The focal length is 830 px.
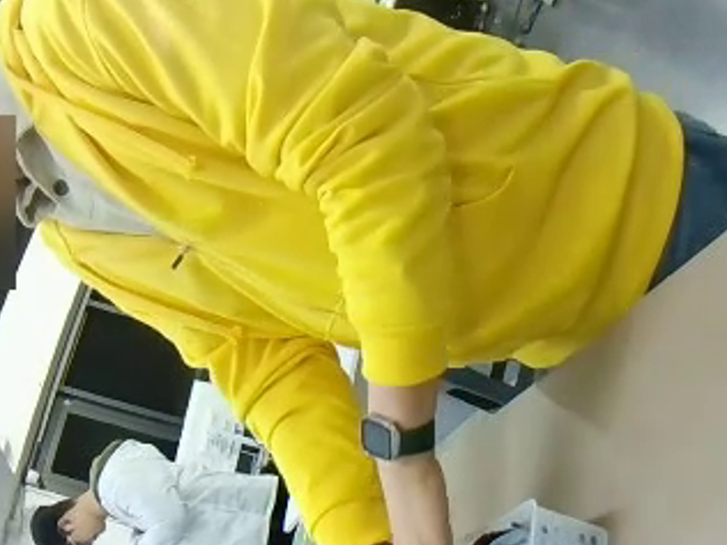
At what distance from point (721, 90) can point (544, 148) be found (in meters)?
1.965

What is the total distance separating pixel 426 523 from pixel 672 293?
28.5 cm

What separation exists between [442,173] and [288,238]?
15.8 centimetres

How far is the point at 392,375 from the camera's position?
669 mm

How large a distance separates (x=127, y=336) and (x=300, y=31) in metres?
5.376

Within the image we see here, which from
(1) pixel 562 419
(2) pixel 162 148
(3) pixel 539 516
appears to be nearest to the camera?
(3) pixel 539 516

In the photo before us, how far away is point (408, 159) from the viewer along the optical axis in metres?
0.644

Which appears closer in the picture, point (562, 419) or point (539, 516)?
point (539, 516)

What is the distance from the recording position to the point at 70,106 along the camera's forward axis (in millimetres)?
701

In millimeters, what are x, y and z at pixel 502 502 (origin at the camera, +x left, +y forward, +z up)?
(-148, 864, -248)

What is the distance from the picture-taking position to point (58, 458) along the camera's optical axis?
5.191m

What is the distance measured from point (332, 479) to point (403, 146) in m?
0.369

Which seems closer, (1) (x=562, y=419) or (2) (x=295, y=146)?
(2) (x=295, y=146)

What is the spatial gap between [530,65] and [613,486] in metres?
0.387

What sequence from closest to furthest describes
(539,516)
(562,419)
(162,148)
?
(539,516) < (162,148) < (562,419)

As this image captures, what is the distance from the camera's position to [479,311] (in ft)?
2.479

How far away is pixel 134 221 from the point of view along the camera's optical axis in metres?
0.802

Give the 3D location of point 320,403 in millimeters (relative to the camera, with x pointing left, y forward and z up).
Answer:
(47, 889, -140)

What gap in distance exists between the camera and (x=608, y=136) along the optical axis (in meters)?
0.736

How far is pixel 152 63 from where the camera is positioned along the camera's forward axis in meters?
0.656

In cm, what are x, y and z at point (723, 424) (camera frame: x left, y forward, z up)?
(-24.6, 52.5, -10.2)

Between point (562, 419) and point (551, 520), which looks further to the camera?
point (562, 419)

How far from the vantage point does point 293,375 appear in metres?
0.903
